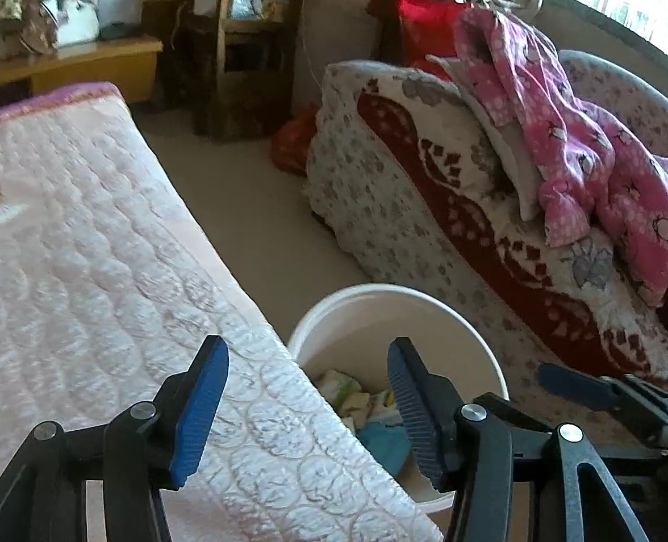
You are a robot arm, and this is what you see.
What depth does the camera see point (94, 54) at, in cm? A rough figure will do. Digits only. 87
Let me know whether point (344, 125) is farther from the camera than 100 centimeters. No
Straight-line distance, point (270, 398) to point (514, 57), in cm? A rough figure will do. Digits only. 73
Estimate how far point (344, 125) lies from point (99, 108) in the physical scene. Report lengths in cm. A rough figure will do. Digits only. 57
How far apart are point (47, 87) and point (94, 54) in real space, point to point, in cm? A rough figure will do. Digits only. 22
